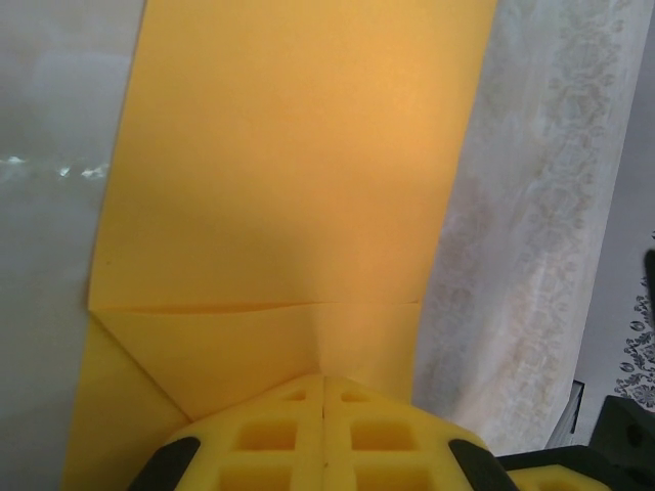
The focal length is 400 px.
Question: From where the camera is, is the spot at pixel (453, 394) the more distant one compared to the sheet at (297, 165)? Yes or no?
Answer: yes

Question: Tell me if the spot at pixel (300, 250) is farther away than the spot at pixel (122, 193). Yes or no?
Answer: yes

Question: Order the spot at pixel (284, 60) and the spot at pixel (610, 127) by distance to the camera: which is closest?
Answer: spot at pixel (284, 60)

